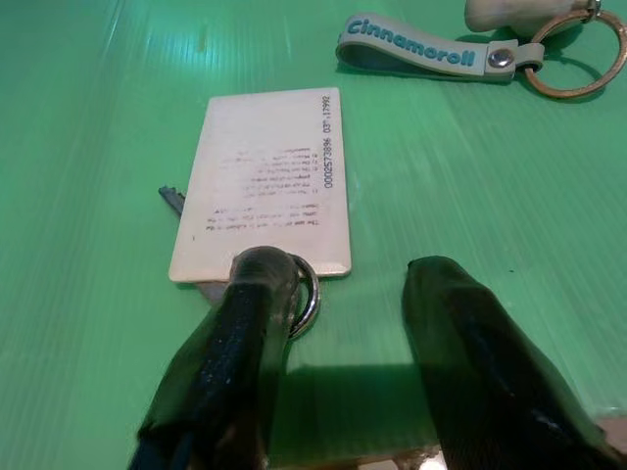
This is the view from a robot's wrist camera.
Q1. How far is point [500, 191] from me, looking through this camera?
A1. 12.8 centimeters

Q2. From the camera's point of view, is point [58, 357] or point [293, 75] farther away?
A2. point [293, 75]

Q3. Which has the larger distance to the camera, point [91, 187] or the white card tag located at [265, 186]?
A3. point [91, 187]

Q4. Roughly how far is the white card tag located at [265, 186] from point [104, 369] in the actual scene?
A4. 7.3 centimeters

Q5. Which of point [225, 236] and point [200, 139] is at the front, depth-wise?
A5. point [225, 236]

